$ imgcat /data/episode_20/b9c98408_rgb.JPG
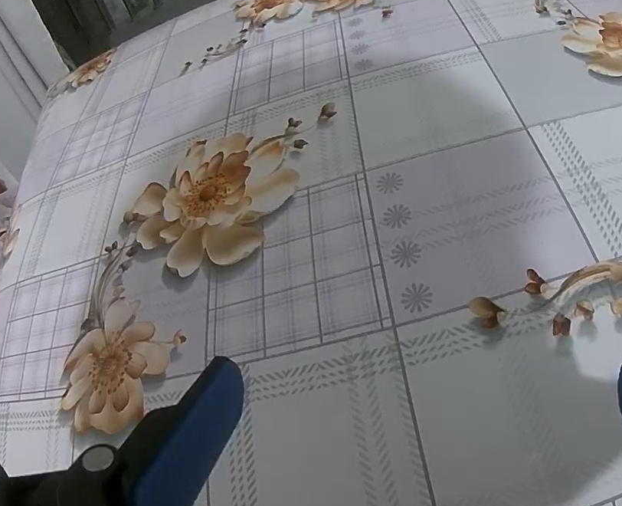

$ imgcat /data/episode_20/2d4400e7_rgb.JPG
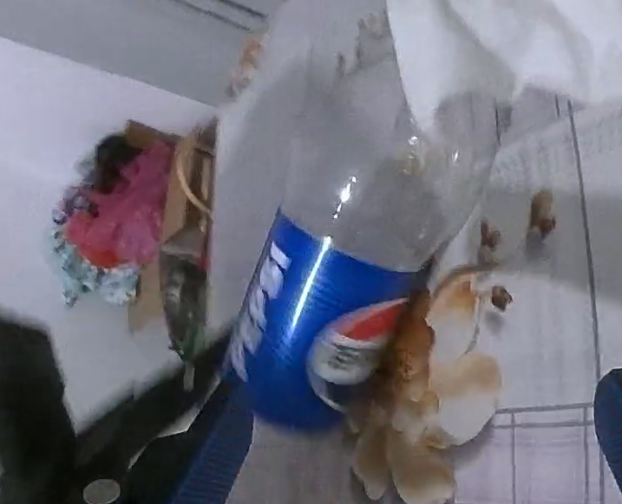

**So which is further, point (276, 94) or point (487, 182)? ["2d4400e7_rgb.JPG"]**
point (276, 94)

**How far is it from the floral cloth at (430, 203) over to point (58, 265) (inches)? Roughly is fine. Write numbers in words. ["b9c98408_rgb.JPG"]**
eleven inches

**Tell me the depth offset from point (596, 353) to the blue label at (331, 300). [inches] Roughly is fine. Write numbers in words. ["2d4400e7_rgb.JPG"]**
two inches

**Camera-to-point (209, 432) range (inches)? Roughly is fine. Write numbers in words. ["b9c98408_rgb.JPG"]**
four inches

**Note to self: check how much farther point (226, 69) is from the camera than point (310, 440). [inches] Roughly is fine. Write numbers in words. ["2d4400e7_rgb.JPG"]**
forty inches

